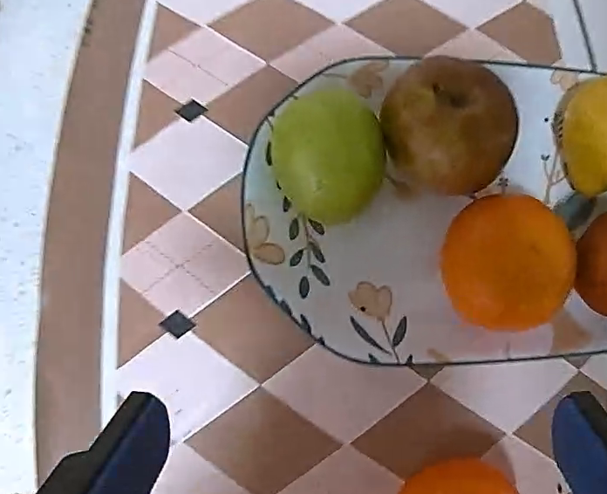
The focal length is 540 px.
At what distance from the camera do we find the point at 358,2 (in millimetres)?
316

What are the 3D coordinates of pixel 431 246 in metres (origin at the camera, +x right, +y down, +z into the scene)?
(0.065, 0.000, 0.268)

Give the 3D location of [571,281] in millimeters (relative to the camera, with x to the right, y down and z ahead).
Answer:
(120, 16, 219)

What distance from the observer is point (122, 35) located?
0.317 metres

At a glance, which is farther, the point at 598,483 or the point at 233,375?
the point at 233,375

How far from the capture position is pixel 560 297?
0.218 meters

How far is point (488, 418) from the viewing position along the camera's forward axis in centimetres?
25.3

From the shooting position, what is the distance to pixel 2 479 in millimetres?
253

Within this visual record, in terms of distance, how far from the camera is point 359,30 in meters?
0.310

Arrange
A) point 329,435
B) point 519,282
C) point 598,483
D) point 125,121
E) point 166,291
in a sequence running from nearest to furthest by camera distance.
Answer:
point 598,483 < point 519,282 < point 329,435 < point 166,291 < point 125,121

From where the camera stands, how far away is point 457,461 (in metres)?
0.223

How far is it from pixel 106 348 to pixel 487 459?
0.681 ft

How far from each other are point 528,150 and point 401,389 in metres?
0.150

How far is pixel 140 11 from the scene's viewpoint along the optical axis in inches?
12.62

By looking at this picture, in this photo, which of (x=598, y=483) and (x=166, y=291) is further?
(x=166, y=291)

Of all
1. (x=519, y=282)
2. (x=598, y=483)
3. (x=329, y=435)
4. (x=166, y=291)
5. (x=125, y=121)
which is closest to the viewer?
(x=598, y=483)

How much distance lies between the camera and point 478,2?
31.4 cm

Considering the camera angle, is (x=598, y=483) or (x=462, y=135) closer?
(x=598, y=483)

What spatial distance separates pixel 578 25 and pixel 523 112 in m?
0.101

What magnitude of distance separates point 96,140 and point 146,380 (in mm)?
142

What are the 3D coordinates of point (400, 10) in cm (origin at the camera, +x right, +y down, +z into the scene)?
(5.9, -15.1, 31.3)

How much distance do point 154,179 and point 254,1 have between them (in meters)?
0.133

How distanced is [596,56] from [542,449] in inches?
9.95
